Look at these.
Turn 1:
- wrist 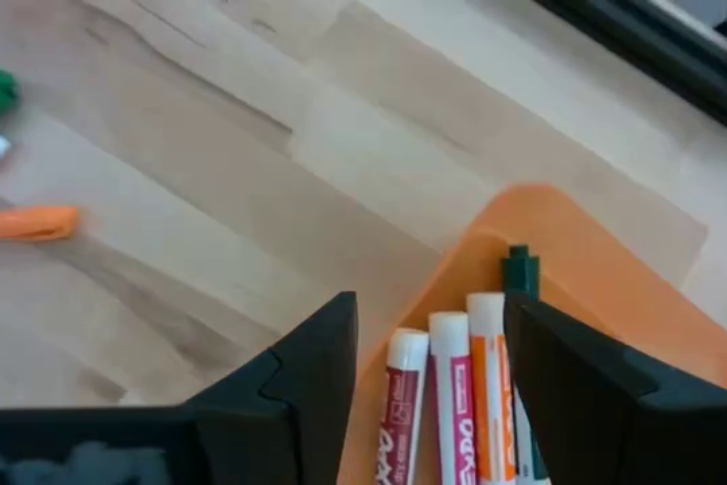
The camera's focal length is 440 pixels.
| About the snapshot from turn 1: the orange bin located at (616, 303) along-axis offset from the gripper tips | 10.1 cm |
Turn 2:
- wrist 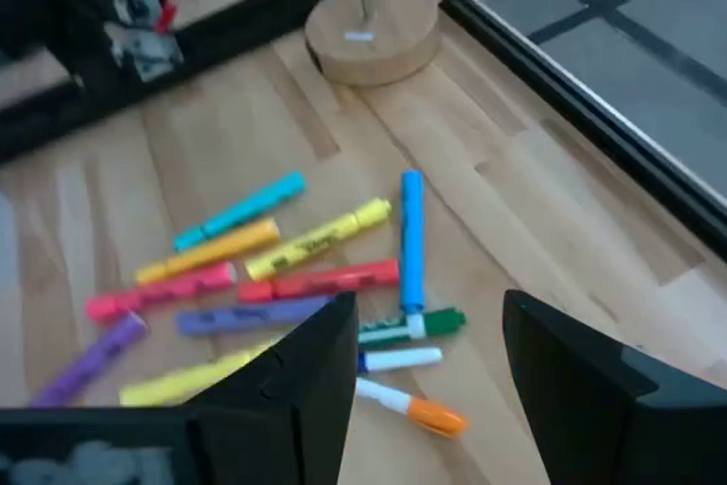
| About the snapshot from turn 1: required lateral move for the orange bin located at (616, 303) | right |
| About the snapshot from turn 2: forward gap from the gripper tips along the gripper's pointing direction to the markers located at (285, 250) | 22.1 cm |
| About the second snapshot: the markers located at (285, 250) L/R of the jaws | left |
